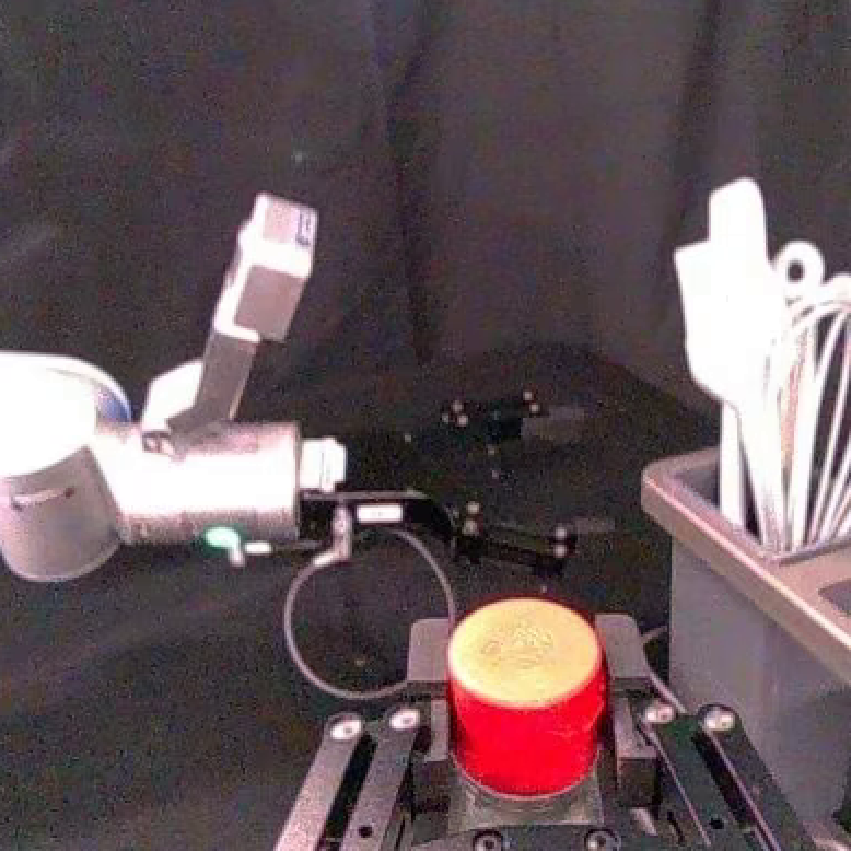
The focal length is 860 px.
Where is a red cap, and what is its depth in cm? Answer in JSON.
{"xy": [526, 690], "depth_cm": 11.4}
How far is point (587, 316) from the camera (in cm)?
92.5
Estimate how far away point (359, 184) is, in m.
0.80
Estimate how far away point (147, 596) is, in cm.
53.1
